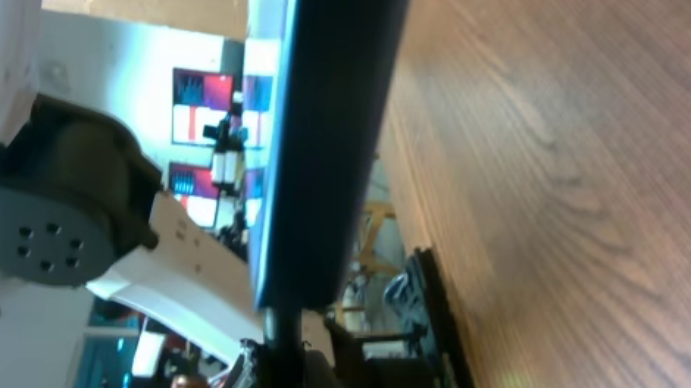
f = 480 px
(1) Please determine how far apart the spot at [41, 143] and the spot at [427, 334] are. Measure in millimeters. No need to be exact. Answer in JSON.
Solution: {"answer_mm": 367}
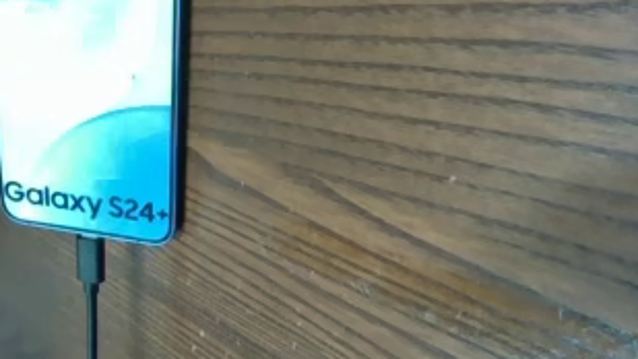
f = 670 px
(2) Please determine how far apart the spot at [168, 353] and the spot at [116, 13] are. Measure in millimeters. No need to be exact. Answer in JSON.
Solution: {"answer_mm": 147}
